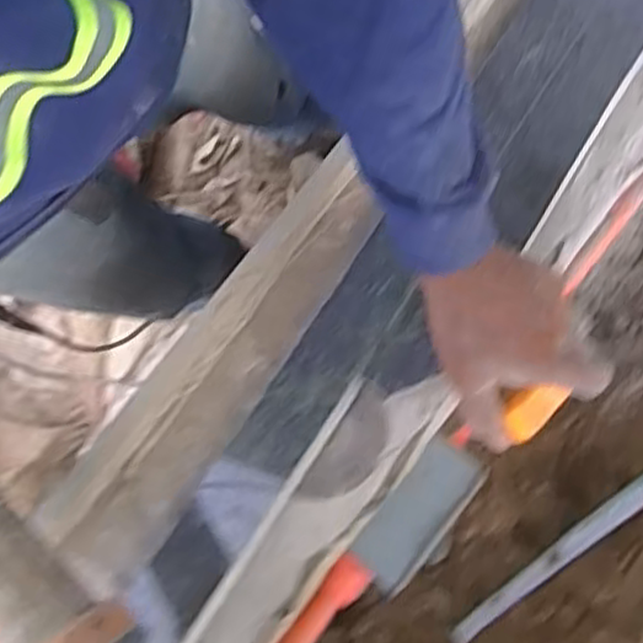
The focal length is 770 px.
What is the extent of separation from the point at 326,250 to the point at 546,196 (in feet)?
0.605

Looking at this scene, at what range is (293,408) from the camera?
60.5 cm

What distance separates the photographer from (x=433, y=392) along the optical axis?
2.020 ft

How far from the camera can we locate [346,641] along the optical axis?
0.710m

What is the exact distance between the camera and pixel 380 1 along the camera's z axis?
1.165ft

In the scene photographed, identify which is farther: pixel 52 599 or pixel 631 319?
pixel 631 319

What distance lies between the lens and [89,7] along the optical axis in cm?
34.9

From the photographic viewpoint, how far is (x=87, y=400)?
1.408m

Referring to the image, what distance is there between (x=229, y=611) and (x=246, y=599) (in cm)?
1.5

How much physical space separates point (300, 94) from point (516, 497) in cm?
59.3

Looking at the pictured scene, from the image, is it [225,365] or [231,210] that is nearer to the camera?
[225,365]

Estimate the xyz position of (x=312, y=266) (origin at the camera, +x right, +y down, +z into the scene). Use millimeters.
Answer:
(-6, -47, 636)

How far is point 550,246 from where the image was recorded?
0.605 meters

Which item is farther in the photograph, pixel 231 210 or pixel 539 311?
pixel 231 210

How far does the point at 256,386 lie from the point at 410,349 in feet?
0.421

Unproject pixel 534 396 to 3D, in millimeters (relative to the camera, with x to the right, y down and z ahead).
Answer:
(145, 49, 519)

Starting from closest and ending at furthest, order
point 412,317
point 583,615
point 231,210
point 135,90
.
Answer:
point 135,90 < point 412,317 < point 583,615 < point 231,210

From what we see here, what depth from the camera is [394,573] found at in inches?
25.38

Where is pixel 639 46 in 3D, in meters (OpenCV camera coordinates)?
(0.259, -0.223, 0.576)

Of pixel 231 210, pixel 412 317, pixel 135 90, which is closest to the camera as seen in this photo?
pixel 135 90

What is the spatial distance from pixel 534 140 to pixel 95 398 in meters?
1.012

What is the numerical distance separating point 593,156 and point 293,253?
260 mm

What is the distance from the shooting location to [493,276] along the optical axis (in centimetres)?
51.8
